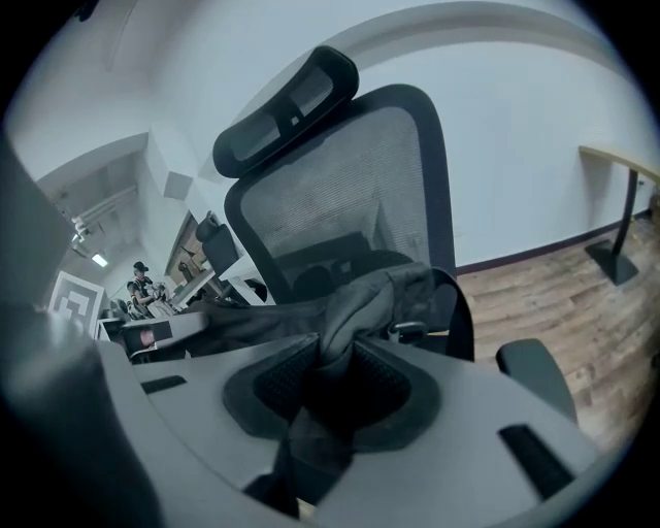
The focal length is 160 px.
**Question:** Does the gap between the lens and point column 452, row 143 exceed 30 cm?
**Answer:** Yes

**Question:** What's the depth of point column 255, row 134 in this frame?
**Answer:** 27.6 cm

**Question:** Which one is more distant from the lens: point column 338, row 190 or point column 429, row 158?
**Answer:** Point column 338, row 190

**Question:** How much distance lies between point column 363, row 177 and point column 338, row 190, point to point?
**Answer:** 5.2 cm

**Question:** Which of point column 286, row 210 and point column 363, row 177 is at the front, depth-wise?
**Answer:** Point column 363, row 177

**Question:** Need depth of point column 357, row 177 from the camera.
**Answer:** 26.2 cm

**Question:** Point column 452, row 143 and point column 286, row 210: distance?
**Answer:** 80.3 cm

